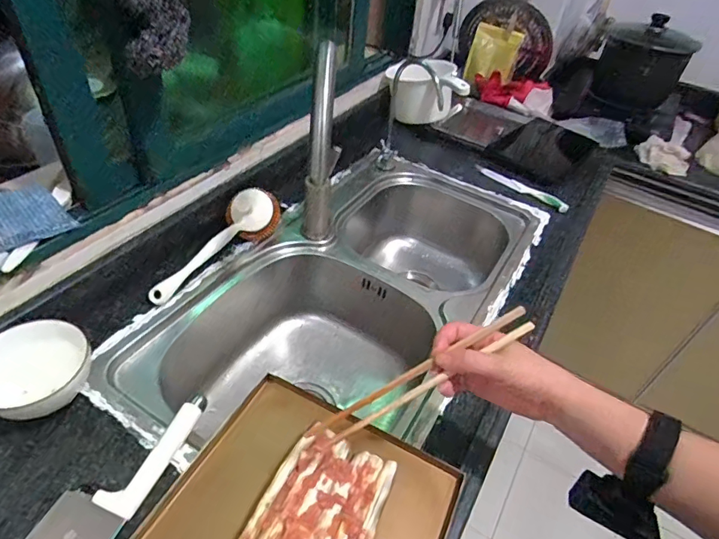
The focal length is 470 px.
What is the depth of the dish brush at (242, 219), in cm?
71.1
